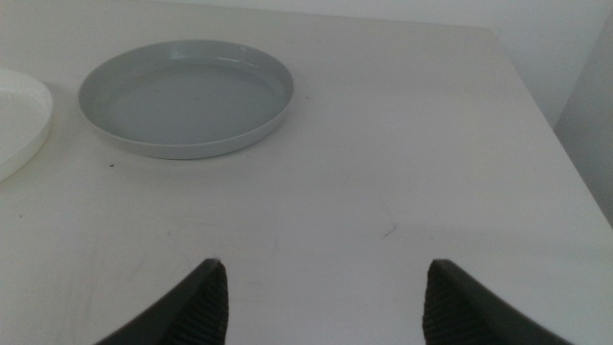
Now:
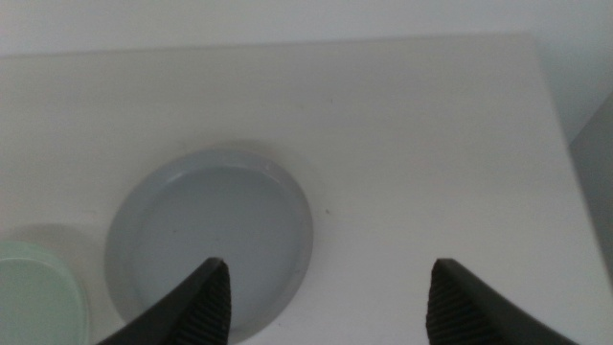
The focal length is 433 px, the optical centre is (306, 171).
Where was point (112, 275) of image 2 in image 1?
[87, 97]
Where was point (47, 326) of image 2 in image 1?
[0, 133]
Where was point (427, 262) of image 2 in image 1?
[398, 133]
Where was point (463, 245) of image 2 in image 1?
[432, 127]
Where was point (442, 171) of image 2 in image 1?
[413, 86]
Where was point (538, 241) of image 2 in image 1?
[501, 130]
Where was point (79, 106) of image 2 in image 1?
[89, 22]
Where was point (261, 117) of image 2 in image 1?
[255, 44]
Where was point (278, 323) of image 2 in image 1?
[247, 156]
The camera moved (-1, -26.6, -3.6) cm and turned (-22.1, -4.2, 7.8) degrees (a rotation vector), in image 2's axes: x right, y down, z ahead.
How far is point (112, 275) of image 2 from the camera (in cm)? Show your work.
In image 1: (87, 97)
Lens distortion: small
With the camera's turn undone = (87, 97) rotated by (22.1, 4.2, -7.8) degrees = (78, -56)
Parallax in y = -56 - 275 = -331 px
Pixels from centre = -56 - 171 = -227 px
Depth = (focal length * move down - pixels from centre * move ahead) / parallax = (433 * (-26.6) - (-227) * (-3.6)) / (-331) = (-11517.8 - 817.2) / (-331) = -12335 / (-331) = 37.3 cm
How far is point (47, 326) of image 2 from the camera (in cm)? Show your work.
In image 1: (0, 133)
Lens distortion: small
With the camera's turn undone = (0, 133) rotated by (22.1, 4.2, -7.8) degrees = (6, 1)
Parallax in y = 1 - 326 = -325 px
Pixels from centre = 1 - 171 = -170 px
Depth = (focal length * move down - pixels from centre * move ahead) / parallax = (433 * (-26.6) - (-170) * (-3.6)) / (-325) = (-11517.8 - 612) / (-325) = -12129.8 / (-325) = 37.3 cm
